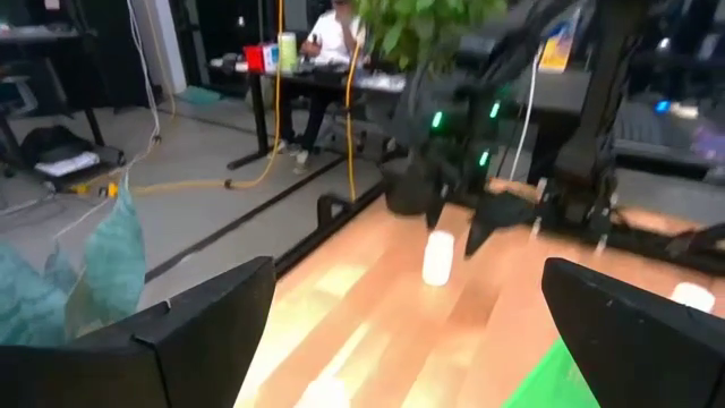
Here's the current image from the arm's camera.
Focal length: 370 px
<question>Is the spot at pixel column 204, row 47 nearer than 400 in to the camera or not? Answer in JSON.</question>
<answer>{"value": true}</answer>
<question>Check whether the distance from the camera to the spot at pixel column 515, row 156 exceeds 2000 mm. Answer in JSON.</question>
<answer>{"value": false}</answer>
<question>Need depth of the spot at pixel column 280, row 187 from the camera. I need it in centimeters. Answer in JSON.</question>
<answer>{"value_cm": 273}</answer>
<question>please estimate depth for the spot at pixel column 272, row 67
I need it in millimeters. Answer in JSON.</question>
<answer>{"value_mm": 2400}</answer>
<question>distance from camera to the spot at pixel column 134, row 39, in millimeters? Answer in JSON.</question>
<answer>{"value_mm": 3819}</answer>
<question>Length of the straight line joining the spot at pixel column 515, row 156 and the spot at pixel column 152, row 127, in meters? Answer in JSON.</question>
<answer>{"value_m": 3.87}</answer>
